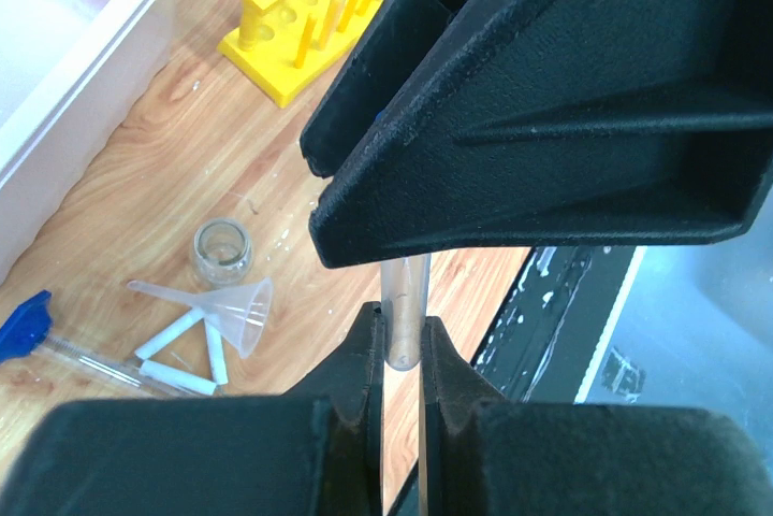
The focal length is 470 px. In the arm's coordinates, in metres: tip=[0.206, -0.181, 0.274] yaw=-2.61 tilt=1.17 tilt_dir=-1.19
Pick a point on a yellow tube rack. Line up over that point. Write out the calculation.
Yellow tube rack: pixel (292, 43)
Where the gripper would land: (297, 362)
Gap right in the image ~ -0.033 m
Gap up in the image ~ 0.289 m
Image right, in the arm's axes = (cos(yaw), sin(yaw)) = (cos(-2.61), sin(-2.61)) = (-0.862, -0.507)
Image up, in the arm's axes = (-sin(yaw), cos(yaw)) = (0.507, -0.862)
Move = gap right * image right + gap up * image up = -0.033 * (-0.862, -0.507) + 0.289 * (0.507, -0.862) = (0.175, -0.232) m
Target = tip + move = (0.206, -0.181) + (0.175, -0.232) = (0.381, -0.413) m
Length of the move = sqrt(0.175**2 + (-0.232)**2) = 0.291 m
Lined up before the move (within 0.02 m)? 0.291 >= 0.02, so no
